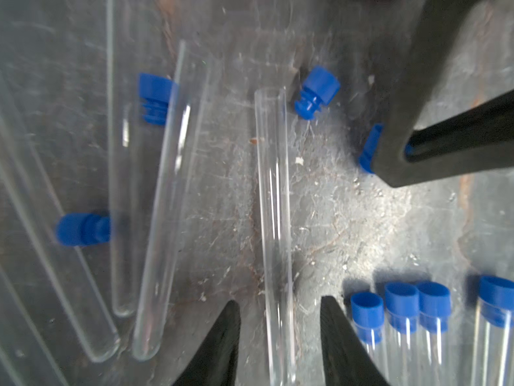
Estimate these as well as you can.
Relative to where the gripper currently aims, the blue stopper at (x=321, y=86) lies 2.0 cm to the right and 8.2 cm up.
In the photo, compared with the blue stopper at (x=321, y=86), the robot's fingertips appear lower.
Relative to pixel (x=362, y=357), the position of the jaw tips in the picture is higher.
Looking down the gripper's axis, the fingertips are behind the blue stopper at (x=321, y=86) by 5.0 cm.
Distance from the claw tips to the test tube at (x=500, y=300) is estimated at 10.9 cm.
